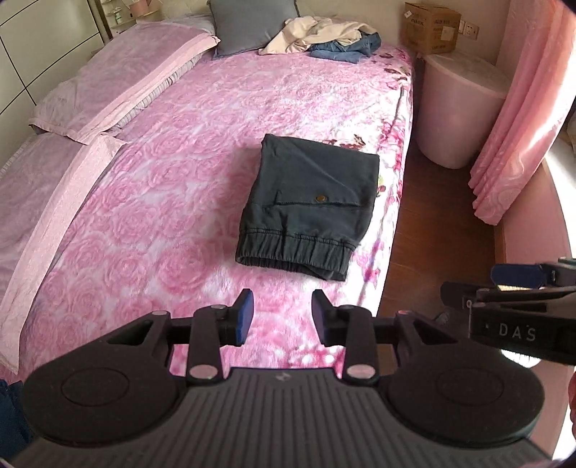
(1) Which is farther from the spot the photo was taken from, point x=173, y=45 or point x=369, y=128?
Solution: point x=173, y=45
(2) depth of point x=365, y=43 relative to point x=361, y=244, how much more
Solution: roughly 34.5 centimetres
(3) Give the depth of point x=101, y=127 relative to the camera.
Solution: roughly 60.5 centimetres
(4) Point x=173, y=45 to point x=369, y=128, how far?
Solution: roughly 77.9 centimetres
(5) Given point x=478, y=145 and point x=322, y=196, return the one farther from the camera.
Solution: point x=478, y=145
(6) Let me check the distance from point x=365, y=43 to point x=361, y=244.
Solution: roughly 82.4 centimetres
